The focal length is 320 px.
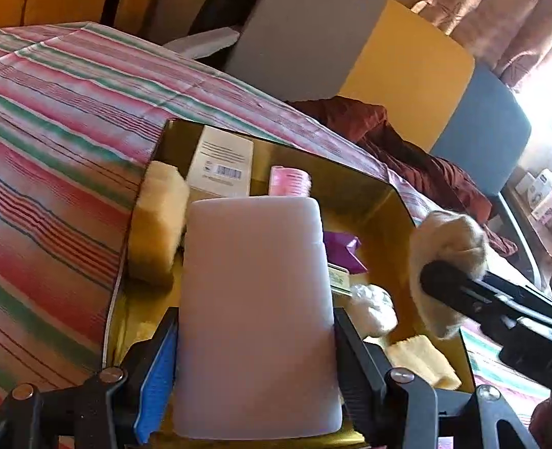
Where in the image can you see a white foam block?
(257,318)

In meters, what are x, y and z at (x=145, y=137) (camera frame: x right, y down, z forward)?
(-0.144, -0.098, 0.322)

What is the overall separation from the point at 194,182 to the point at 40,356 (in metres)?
0.16

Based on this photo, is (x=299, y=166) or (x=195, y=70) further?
(x=195, y=70)

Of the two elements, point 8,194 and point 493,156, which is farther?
point 493,156

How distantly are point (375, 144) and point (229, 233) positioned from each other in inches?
24.18

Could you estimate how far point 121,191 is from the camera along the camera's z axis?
0.26 m

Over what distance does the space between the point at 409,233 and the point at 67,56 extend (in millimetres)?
573

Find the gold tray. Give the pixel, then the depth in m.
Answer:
[370,190], 0.367 m

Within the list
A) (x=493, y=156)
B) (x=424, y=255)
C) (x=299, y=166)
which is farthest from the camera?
(x=493, y=156)

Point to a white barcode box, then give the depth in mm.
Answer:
[222, 170], 250 mm

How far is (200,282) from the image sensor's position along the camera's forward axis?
111 millimetres

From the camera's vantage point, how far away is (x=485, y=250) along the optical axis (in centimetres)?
14.2

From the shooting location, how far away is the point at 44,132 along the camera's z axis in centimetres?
26.0

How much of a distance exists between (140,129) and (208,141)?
0.387 feet

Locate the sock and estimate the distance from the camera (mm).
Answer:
(449,251), 145 mm

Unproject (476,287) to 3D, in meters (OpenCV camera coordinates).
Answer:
(0.099, 0.030, 0.131)

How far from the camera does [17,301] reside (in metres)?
0.15

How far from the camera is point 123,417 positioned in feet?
0.20

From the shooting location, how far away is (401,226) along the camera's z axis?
341 mm

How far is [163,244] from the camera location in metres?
0.18

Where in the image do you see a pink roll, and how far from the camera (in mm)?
[288,180], 261 mm

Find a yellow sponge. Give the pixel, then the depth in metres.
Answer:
[155,226], 0.172 metres
